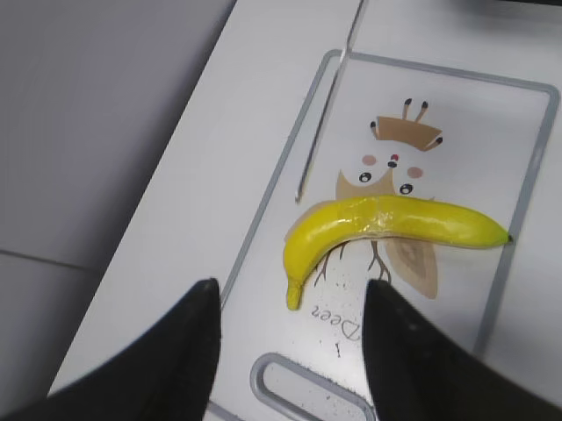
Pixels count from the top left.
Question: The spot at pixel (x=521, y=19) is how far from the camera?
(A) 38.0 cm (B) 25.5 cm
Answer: A

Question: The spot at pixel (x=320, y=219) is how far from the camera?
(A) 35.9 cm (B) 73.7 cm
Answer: A

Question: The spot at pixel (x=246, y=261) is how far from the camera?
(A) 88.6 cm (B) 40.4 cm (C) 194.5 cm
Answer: B

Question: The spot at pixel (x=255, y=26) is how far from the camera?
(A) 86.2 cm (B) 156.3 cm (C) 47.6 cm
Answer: C

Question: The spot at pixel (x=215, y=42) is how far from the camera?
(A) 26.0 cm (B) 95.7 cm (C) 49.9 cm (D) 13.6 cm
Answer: C

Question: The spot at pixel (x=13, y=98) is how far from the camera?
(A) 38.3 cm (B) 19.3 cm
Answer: A

